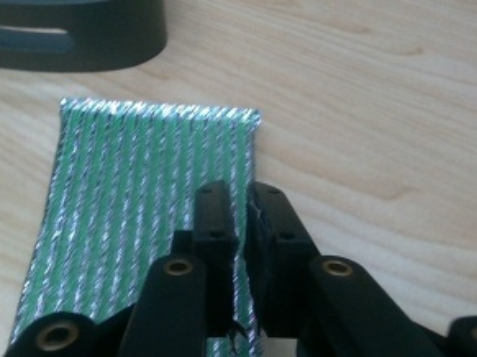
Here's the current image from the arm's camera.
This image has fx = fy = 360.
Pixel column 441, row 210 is 0.0 cm above the tabletop.
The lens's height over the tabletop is 14.6 cm.
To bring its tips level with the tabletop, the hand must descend 4.1 cm.
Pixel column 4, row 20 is 3.0 cm above the tabletop.
